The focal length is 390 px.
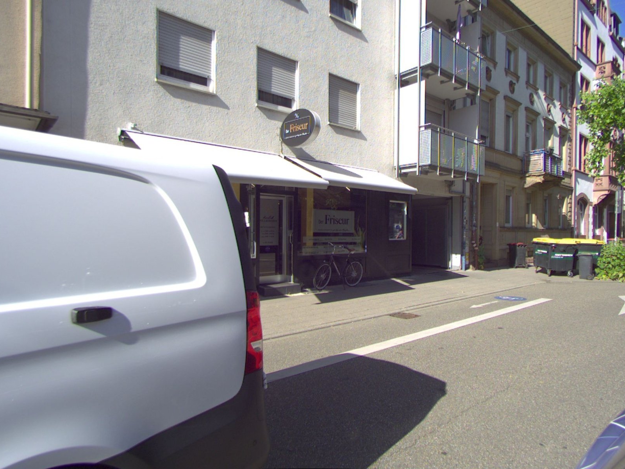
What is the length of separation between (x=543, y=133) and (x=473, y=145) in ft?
31.7

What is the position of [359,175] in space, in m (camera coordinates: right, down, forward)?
(1.19, -1.41, 9.58)

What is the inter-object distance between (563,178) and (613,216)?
17.0 m

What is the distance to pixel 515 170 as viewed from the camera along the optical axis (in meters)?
17.3

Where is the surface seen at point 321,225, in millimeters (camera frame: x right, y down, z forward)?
(249, -236, 10129)

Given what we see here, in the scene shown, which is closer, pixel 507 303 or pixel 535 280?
pixel 507 303

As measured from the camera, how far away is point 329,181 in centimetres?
803

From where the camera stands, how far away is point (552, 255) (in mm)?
14190

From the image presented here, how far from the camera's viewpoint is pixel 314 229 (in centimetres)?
1011

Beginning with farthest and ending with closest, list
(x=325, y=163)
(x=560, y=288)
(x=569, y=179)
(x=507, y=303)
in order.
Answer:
(x=569, y=179) > (x=560, y=288) > (x=325, y=163) > (x=507, y=303)

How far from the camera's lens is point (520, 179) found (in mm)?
17987

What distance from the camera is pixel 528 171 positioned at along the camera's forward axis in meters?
17.9

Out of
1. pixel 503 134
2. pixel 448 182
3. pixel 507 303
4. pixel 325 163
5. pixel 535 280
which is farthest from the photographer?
pixel 503 134

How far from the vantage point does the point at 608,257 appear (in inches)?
544

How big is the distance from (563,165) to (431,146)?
38.9ft

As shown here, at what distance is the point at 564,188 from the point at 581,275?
9.70 m

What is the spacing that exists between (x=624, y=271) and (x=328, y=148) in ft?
37.6

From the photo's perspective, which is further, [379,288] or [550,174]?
[550,174]

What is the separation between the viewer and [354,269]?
10.4 metres

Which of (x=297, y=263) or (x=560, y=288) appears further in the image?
(x=560, y=288)

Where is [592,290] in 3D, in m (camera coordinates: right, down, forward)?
(7.67, 1.47, 10.59)

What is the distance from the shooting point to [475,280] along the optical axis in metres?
12.1

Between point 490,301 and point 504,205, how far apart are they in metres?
9.62
